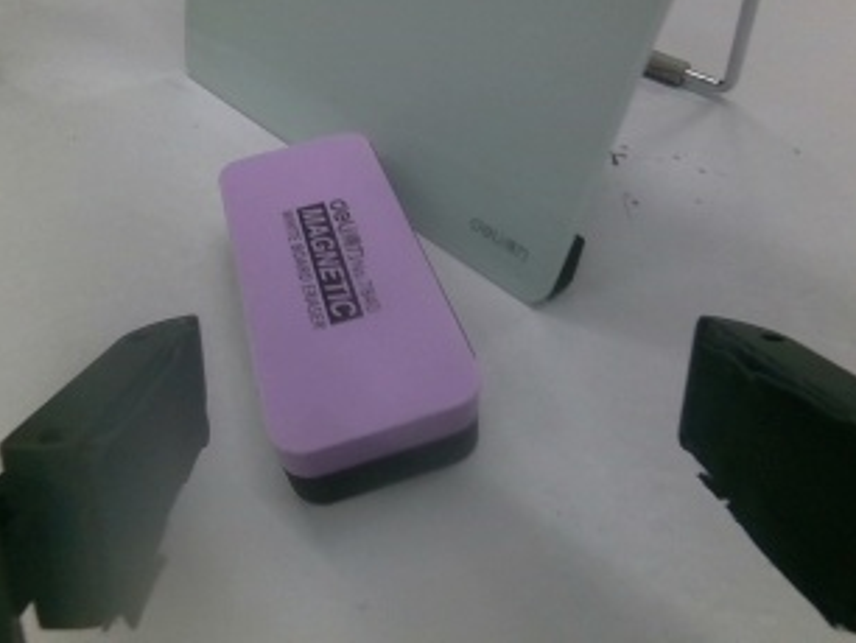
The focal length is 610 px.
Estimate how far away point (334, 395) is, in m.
0.136
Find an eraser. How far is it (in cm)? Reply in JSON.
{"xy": [365, 370], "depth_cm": 14.0}
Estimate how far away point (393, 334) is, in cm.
14.6
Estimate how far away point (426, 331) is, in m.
0.145
